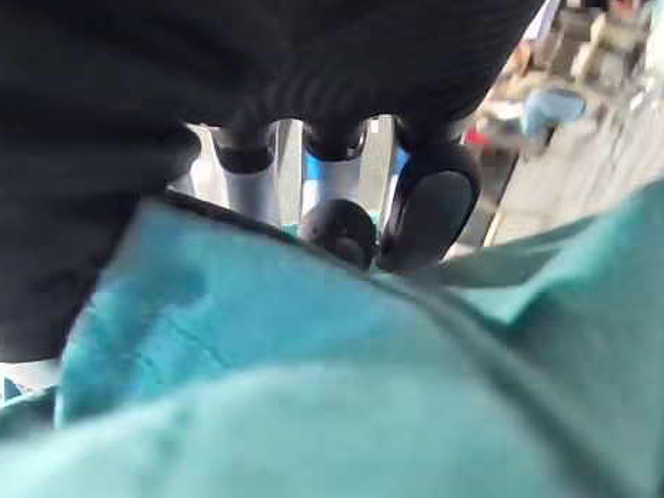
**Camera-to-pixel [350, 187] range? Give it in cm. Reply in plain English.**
Depth: 12.6 cm.

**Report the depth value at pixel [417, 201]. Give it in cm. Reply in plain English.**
It's about 10.3 cm away.

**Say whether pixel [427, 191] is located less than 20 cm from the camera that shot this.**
yep

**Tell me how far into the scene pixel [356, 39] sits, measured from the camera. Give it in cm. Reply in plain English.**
Depth: 5.4 cm.

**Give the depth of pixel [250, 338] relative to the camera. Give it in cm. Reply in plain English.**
Somewhere near 6.0 cm.

